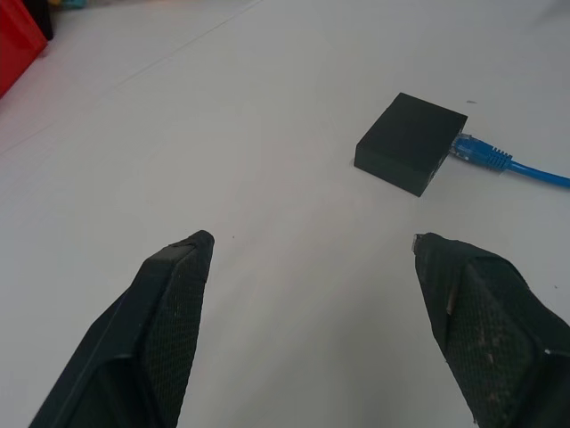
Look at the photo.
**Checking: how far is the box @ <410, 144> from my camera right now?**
Approx. 19.7 centimeters

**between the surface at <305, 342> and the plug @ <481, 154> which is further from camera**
The plug @ <481, 154>

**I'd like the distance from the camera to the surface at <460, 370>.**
Approx. 7.5 centimeters

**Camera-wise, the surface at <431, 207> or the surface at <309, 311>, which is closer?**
The surface at <309, 311>

